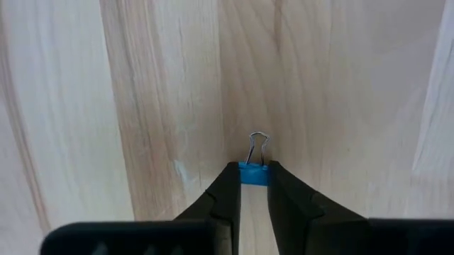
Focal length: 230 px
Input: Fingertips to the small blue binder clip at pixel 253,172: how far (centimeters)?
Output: 0.9 cm.
